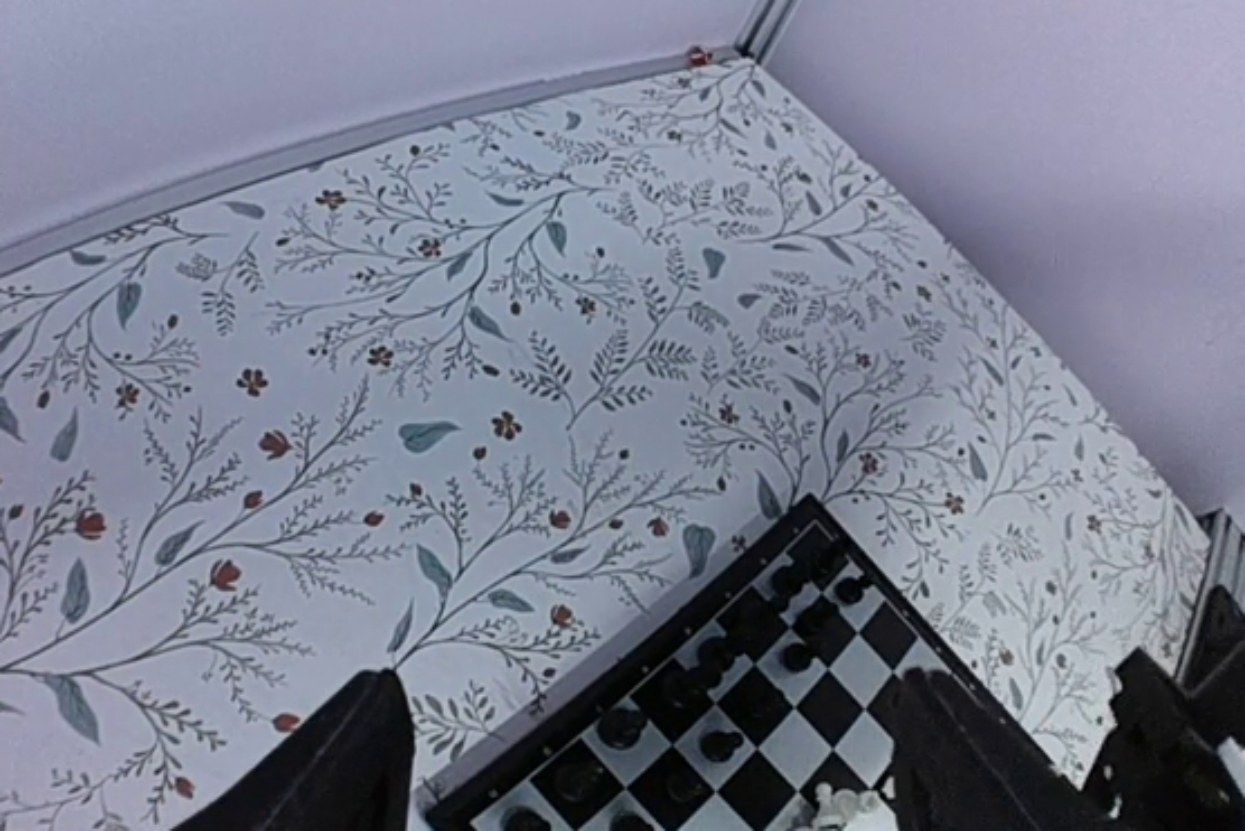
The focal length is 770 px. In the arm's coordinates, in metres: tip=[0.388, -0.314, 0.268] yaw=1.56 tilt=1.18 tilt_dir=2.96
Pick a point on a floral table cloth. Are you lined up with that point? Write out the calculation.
Floral table cloth: at (424, 404)
Going straight down, the gripper lands at: (437, 808)
Gap right in the image: about -0.031 m
Gap up in the image: about 0.208 m
Image right, in the arm's axes = (cos(yaw), sin(yaw)) = (cos(1.56), sin(1.56)) = (0.011, 1.000)
Image up, in the arm's axes = (-sin(yaw), cos(yaw)) = (-1.000, 0.011)
Move = gap right * image right + gap up * image up = -0.031 * (0.011, 1.000) + 0.208 * (-1.000, 0.011) = (-0.208, -0.029) m
New position = tip + move = (0.388, -0.314) + (-0.208, -0.029) = (0.180, -0.343) m
Distance to move = sqrt((-0.208)^2 + (-0.029)^2) = 0.210 m
Lined up (within 0.02 m)? 0.210 >= 0.02, so no
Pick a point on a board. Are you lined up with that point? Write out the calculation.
Board: at (818, 724)
Going straight down, the gripper lands at: (437, 808)
Gap right in the image: about 0.185 m
Gap up in the image: about 0.050 m
Image right, in the arm's axes = (cos(yaw), sin(yaw)) = (cos(1.56), sin(1.56)) = (0.011, 1.000)
Image up, in the arm's axes = (-sin(yaw), cos(yaw)) = (-1.000, 0.011)
Move = gap right * image right + gap up * image up = 0.185 * (0.011, 1.000) + 0.050 * (-1.000, 0.011) = (-0.048, 0.186) m
New position = tip + move = (0.388, -0.314) + (-0.048, 0.186) = (0.340, -0.128) m
Distance to move = sqrt((-0.048)^2 + 0.186^2) = 0.192 m
Lined up (within 0.02 m)? 0.192 >= 0.02, so no
